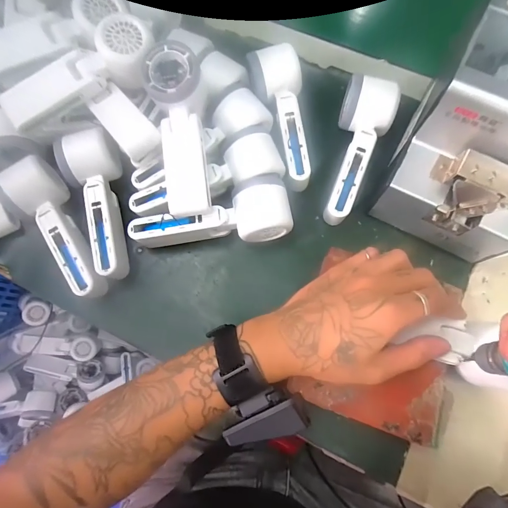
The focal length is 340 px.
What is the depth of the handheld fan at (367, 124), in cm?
36.6
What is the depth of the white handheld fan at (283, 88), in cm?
38.1
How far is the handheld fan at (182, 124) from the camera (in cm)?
35.2
